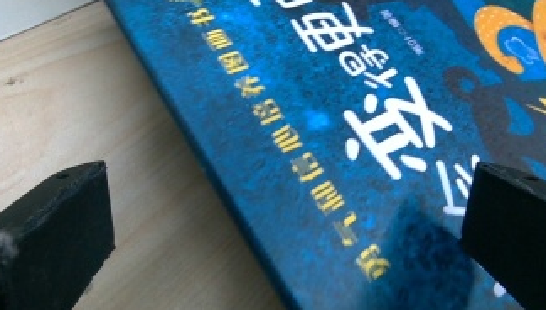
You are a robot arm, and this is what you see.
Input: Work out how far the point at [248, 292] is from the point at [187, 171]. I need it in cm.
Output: 4.7 cm
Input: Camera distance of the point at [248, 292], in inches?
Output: 4.7 in
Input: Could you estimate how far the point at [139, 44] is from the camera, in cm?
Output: 9.5 cm
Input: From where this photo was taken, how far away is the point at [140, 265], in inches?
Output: 4.4 in
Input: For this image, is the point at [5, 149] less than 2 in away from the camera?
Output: Nope
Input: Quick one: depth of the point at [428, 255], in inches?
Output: 3.6 in
